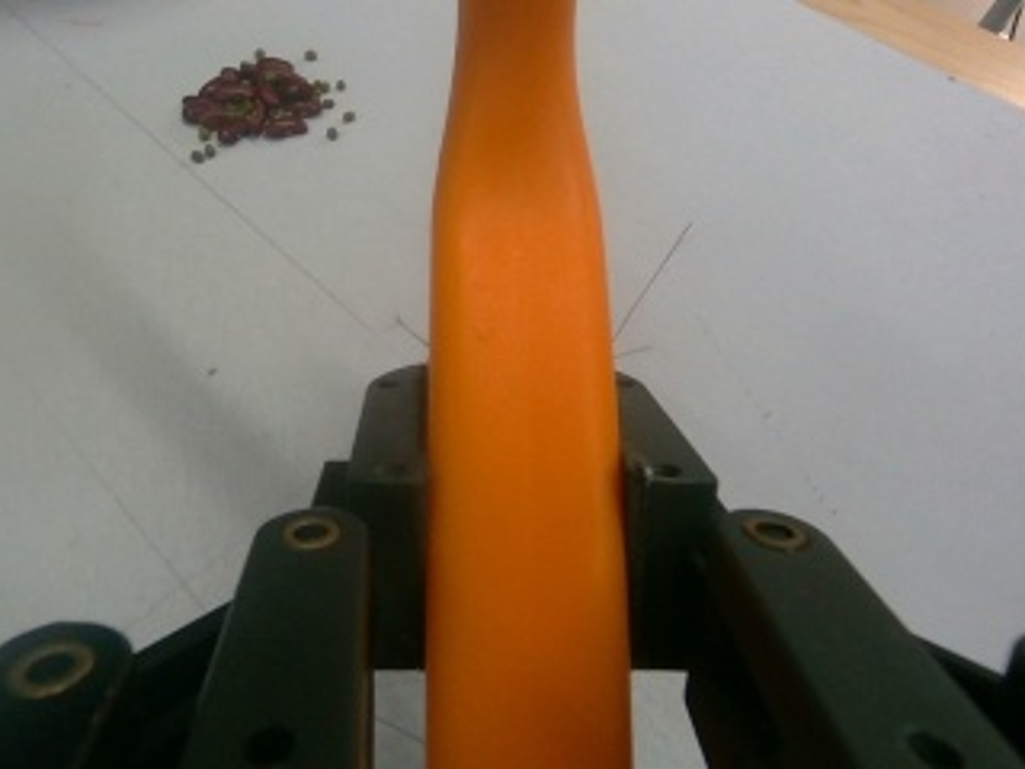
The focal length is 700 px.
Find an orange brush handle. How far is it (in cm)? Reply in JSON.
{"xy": [526, 661], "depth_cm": 7.4}
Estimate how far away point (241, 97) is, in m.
0.281
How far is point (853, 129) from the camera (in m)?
0.300
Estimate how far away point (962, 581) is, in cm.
19.6
